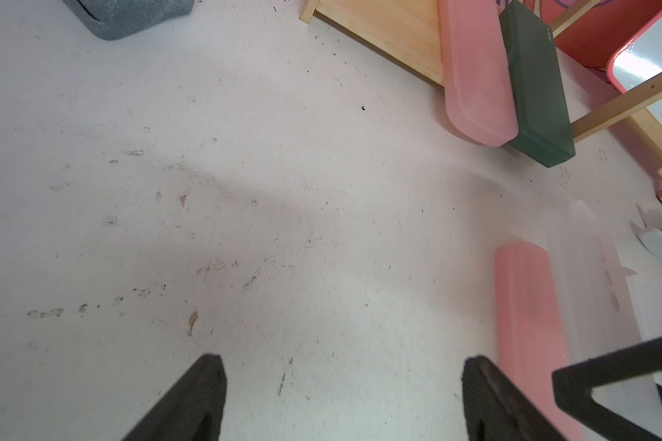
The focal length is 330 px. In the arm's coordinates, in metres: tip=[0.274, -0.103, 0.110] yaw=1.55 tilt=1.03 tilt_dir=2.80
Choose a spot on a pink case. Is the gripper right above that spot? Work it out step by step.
Pink case: at (478, 90)
Where the gripper would land: (261, 374)
Gap right in the image ≈ 0.162 m
Gap up in the image ≈ 0.215 m
Image right, in the arm's axes = (cos(yaw), sin(yaw)) = (cos(1.55), sin(1.55)) = (0.021, 1.000)
Image up, in the arm's axes = (-sin(yaw), cos(yaw)) = (-1.000, 0.021)
Move = gap right × image right + gap up × image up = 0.162 × (0.021, 1.000) + 0.215 × (-1.000, 0.021) = (-0.212, 0.167) m
Goal = tip + move = (0.274, -0.103) + (-0.212, 0.167) = (0.062, 0.064) m
Distance to move = √((-0.212)² + 0.167²) = 0.270 m
Lined up (within 0.02 m)? 0.270 ≥ 0.02, so no
